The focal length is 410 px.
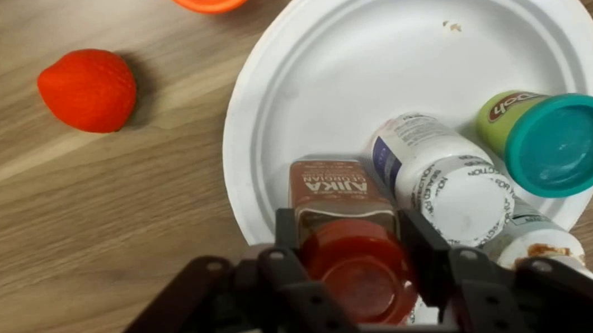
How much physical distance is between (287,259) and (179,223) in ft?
0.540

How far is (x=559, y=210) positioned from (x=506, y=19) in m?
0.119

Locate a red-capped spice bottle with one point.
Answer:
[334,184]

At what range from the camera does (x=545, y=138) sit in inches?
8.01

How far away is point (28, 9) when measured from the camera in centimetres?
22.1

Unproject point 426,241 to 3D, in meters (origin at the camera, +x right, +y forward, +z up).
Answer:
(0.044, 0.141, -0.025)

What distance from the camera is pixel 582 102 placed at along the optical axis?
0.193m

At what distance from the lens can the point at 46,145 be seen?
0.810 feet

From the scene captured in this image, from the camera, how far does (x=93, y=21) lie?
22.5cm

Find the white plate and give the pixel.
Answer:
(361,75)

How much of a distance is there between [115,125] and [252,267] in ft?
0.436

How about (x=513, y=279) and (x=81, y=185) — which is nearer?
(x=513, y=279)

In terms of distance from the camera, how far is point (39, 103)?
0.782ft

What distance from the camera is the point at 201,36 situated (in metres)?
0.230

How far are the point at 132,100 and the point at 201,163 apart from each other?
0.059 m

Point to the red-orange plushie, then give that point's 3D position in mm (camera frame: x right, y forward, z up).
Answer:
(88, 90), at (-101, 196, 37)

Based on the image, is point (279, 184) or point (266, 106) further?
point (279, 184)

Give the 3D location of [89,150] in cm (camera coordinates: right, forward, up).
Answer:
(-12.9, 24.9, 1.0)

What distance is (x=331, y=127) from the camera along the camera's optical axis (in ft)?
0.814

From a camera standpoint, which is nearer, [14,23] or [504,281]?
[504,281]

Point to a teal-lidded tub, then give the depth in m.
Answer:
(563, 142), 0.205 m
